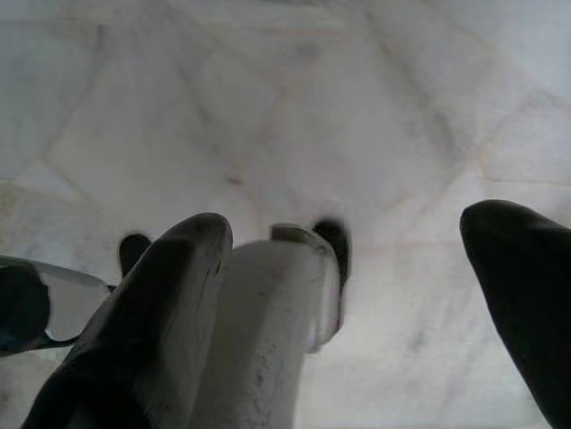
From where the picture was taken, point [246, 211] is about 64 centimeters away.
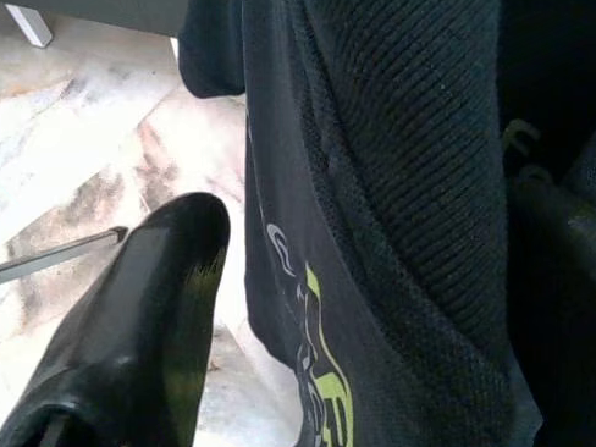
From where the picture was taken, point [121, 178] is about 95 centimeters away.
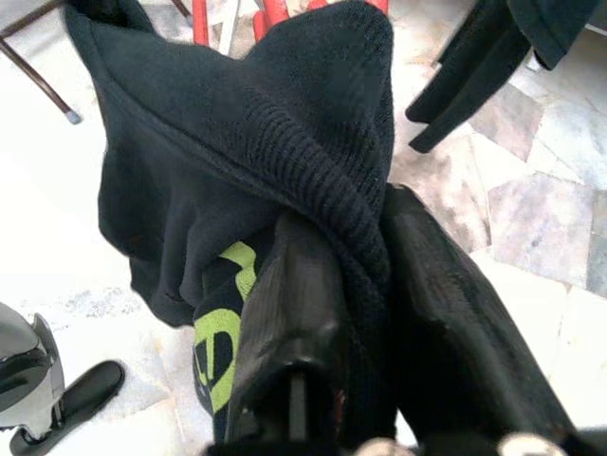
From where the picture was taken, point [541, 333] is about 83 centimeters away.
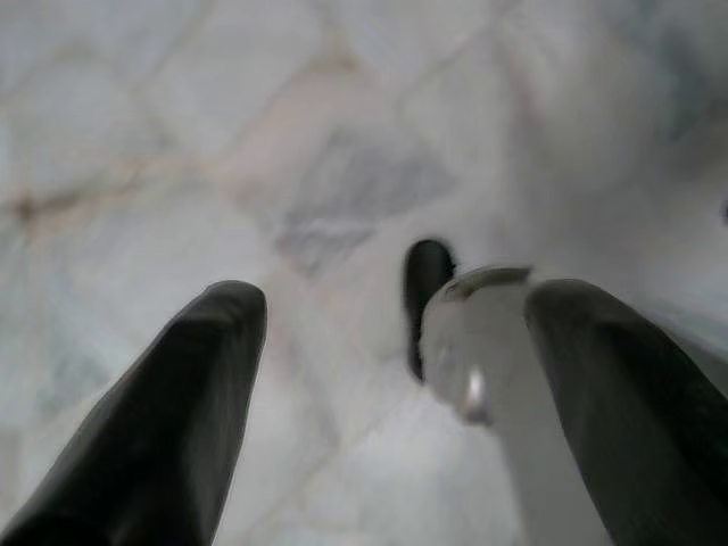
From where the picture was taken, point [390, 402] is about 63 centimeters away.
